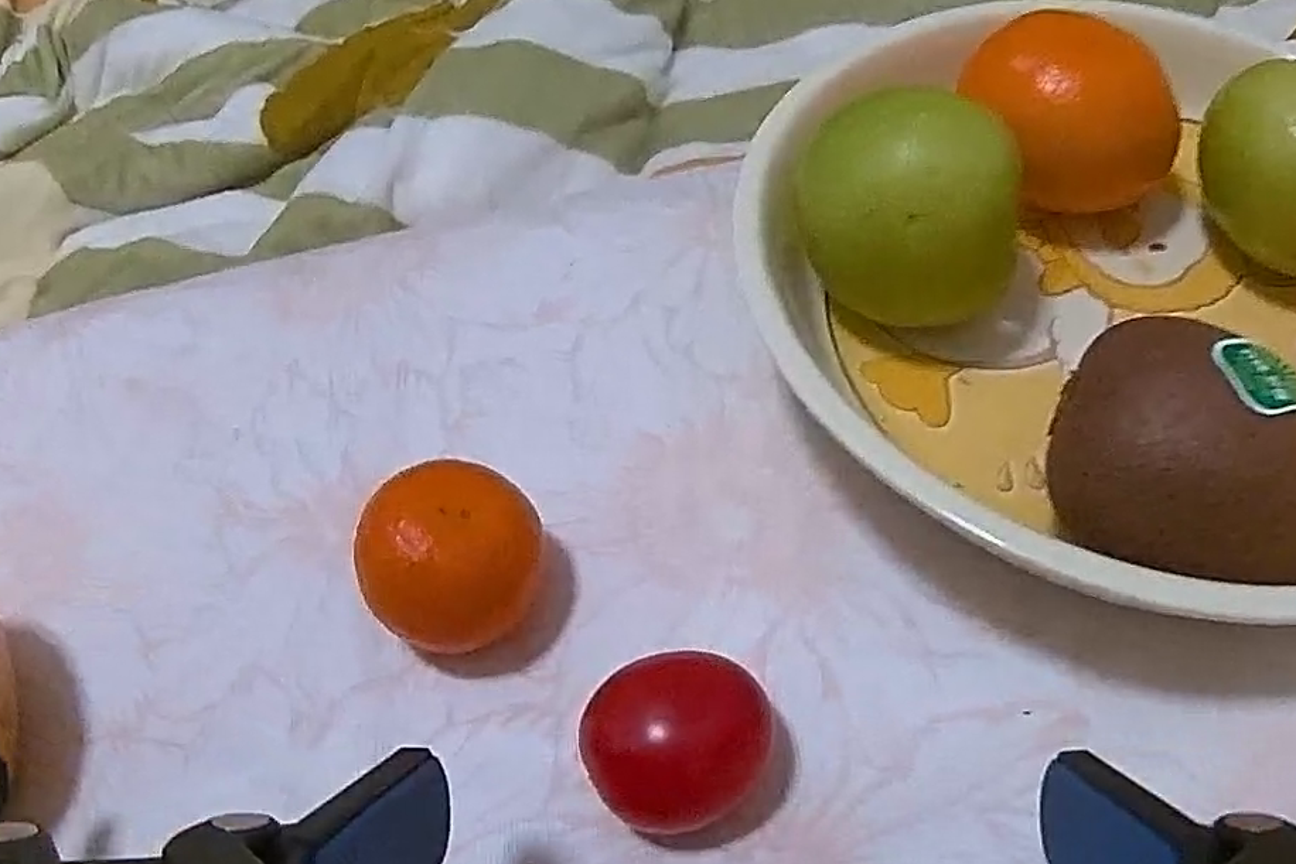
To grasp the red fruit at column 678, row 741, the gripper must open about 3 cm.
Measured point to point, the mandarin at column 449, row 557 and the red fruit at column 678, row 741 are 6 cm apart.
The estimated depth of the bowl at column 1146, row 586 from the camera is 16 cm.
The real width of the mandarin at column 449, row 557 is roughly 4 cm.
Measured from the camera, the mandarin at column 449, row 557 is 19 cm away.
